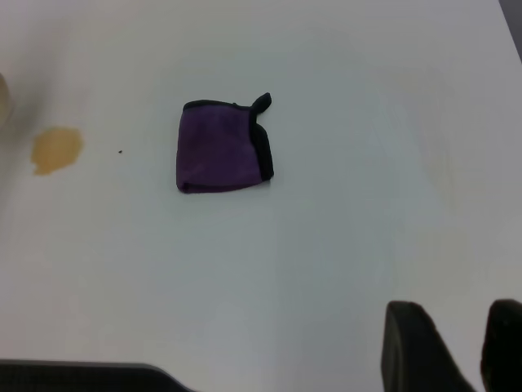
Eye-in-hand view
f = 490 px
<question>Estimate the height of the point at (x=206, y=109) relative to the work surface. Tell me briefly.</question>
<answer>Its height is 1.7 cm.</answer>
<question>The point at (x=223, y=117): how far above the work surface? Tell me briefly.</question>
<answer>Its height is 1.7 cm.</answer>
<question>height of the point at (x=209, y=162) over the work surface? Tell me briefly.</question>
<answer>It's 1.8 cm up.</answer>
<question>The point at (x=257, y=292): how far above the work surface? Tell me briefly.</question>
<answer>It's 0.0 cm up.</answer>
